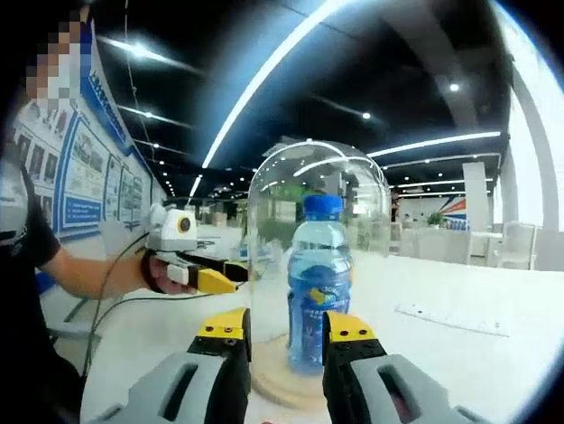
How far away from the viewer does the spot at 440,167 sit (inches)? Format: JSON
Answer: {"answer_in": 141.2}
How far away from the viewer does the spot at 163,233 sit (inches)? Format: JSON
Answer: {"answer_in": 9.3}
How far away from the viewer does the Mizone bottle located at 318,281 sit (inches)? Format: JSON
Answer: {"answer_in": 6.4}
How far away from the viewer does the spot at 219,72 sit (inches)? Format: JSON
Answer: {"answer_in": 78.9}
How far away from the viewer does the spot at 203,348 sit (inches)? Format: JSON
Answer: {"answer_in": 2.4}
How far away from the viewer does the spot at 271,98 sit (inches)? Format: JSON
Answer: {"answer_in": 105.3}
